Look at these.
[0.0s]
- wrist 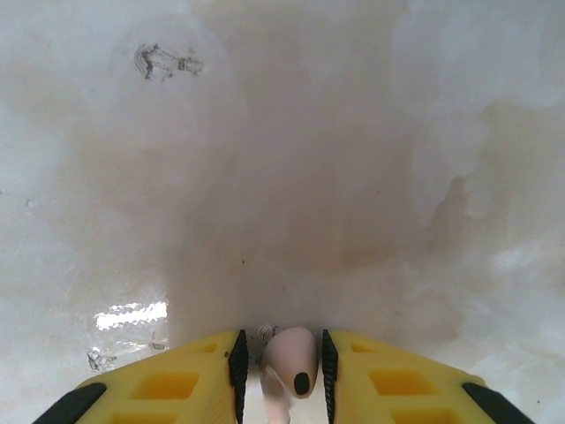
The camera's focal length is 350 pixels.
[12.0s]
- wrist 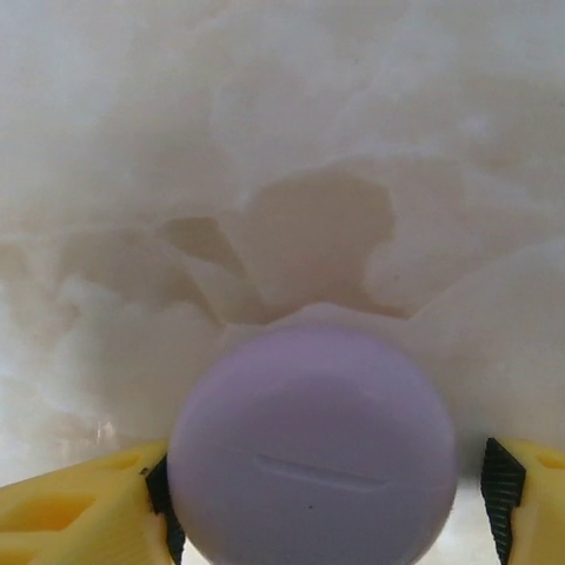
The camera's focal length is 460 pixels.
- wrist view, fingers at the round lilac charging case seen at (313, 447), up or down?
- Up
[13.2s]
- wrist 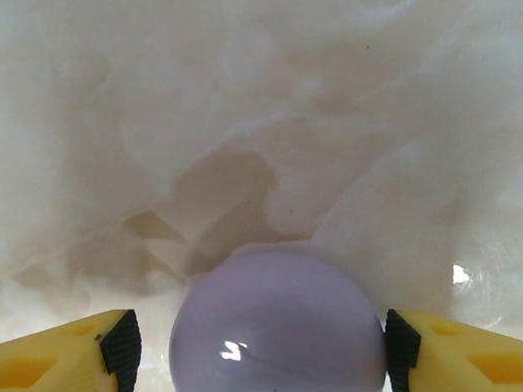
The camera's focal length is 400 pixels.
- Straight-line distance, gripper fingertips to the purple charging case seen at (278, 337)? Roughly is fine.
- 2 cm
